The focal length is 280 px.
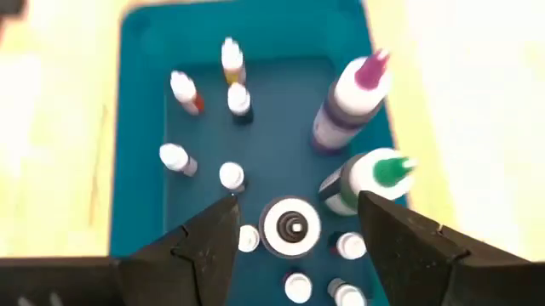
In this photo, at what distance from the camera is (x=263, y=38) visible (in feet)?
0.824

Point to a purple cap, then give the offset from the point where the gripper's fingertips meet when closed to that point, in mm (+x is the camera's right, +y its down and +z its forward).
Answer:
(370, 73), offset (40, -61, 34)

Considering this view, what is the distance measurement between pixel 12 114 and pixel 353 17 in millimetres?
321

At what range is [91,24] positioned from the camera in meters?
0.283

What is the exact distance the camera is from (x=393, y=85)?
0.261 metres

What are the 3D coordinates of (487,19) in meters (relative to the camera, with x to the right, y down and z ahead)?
(0.219, -0.137, 0.278)

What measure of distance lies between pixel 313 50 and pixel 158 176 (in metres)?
0.183

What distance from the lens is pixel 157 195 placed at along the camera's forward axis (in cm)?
22.3

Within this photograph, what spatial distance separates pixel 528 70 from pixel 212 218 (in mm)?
336

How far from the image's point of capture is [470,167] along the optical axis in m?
0.239

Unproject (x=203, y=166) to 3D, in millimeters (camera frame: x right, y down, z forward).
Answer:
(-61, 10, 242)

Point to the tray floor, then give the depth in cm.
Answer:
(281,127), 25.1 cm

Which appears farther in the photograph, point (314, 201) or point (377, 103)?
point (314, 201)

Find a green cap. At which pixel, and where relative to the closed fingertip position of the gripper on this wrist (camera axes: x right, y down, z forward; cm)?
[391, 172], offset (4.4, -1.0, 1.9)

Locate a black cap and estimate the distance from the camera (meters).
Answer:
[294, 229], 0.132 meters

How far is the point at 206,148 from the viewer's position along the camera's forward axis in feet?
0.808

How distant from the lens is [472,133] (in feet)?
0.811

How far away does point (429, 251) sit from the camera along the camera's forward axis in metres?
0.064

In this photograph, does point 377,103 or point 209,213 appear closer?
point 209,213

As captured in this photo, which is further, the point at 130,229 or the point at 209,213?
the point at 130,229

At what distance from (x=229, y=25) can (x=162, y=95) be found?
0.086m
